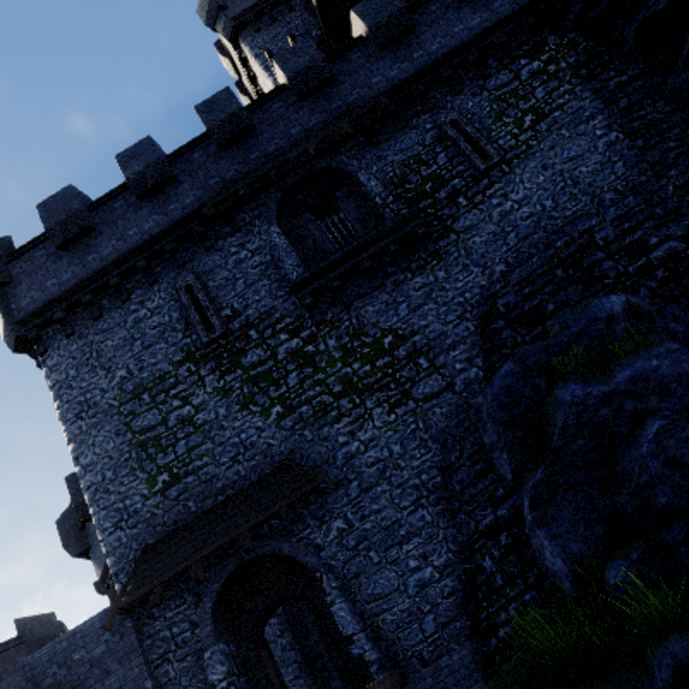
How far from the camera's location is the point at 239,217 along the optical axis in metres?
17.8

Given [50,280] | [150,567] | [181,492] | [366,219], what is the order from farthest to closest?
1. [50,280]
2. [366,219]
3. [181,492]
4. [150,567]

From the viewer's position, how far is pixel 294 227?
693 inches

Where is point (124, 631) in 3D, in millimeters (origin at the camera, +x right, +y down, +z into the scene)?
(-5329, 6998, 13052)

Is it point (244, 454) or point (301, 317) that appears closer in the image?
point (244, 454)

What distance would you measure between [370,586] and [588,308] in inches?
304

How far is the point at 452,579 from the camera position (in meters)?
11.7

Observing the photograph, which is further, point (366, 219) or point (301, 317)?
point (366, 219)

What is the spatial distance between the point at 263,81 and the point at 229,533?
1003 inches

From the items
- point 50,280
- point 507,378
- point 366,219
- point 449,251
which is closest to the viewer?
point 507,378

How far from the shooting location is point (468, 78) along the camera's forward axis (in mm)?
17803

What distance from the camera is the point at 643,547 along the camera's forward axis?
750cm

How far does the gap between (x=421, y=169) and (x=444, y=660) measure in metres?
13.2

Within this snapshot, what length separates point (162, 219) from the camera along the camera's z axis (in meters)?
18.1

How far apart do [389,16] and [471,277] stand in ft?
31.0

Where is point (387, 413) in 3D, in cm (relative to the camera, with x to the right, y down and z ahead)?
(111, 178, 1379)

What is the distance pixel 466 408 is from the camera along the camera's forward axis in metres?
13.3

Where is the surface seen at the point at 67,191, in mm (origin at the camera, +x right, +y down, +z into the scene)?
(-8794, -4768, 18917)

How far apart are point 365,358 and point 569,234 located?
20.4ft

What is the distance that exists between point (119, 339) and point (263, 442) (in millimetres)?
5958

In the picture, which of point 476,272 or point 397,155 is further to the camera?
point 397,155

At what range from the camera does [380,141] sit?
1753cm

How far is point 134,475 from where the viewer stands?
14944 millimetres
